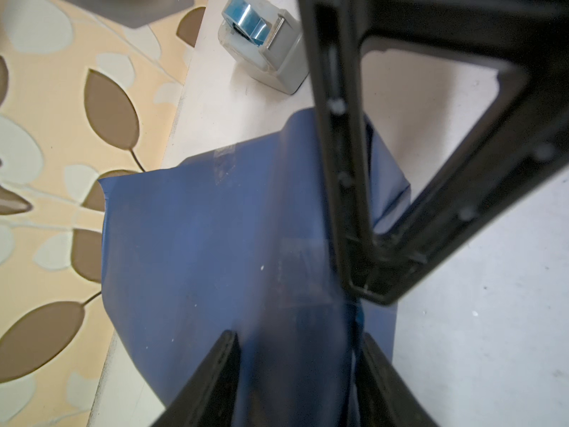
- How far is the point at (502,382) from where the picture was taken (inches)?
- 3.7 inches
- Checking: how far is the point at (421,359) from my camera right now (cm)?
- 11.5 centimeters
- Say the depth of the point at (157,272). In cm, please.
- 16.7 centimeters
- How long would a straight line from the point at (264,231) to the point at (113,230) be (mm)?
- 205 millimeters
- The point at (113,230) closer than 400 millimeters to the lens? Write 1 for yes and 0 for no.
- 1
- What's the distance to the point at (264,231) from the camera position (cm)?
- 10.4 centimeters
